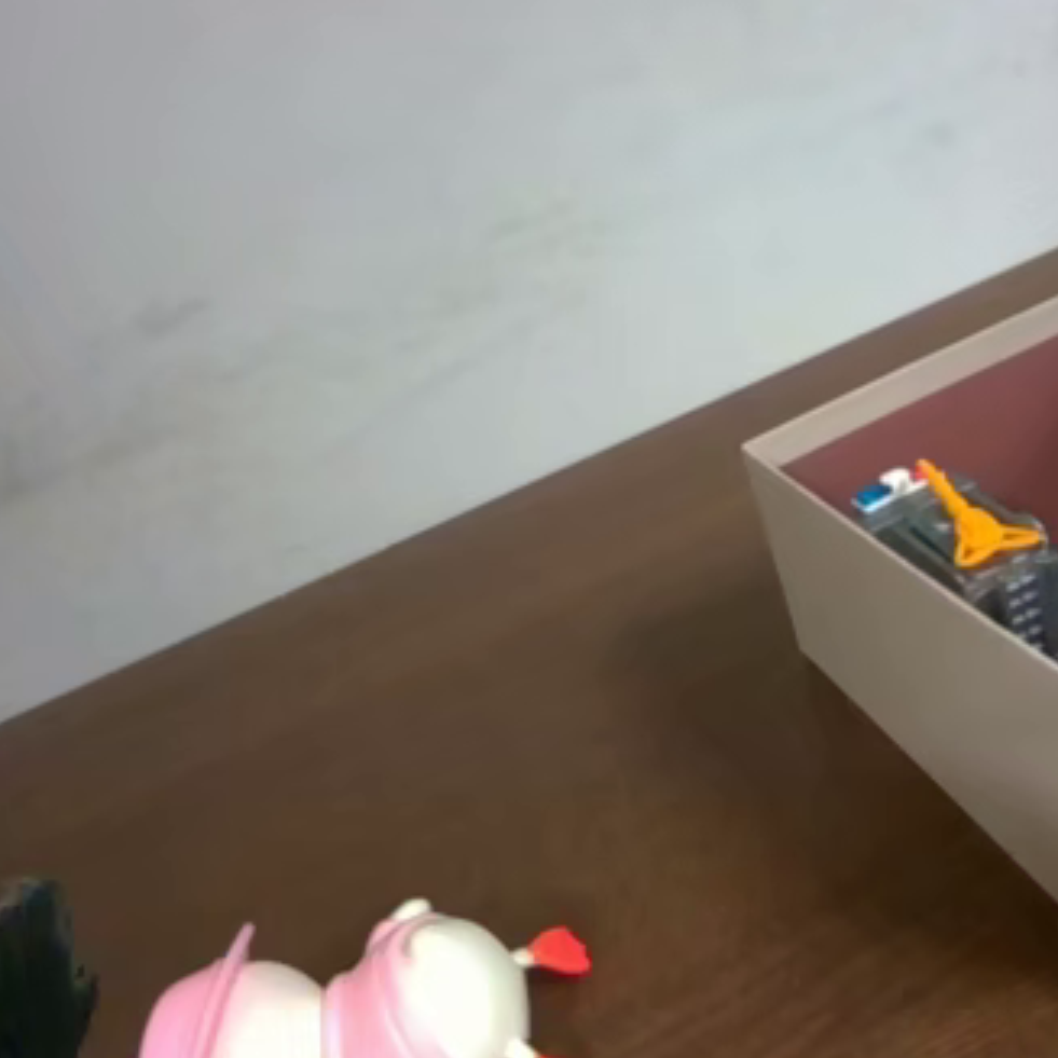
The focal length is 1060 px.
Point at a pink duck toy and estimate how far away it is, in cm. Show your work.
Location: (393, 1046)
Edges: (149, 1024), (524, 1016)
Apparent size = √((524 − 149)² + (1024 − 1016)²) = 375 px
Physical size ≈ 10.1 cm
Distance from the camera = focal length × physical size ÷ apparent size = 1060 × 10.1 ÷ 375 = 28.5 cm
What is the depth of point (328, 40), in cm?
52.2
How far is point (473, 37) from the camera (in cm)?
53.9
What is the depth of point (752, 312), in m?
0.642
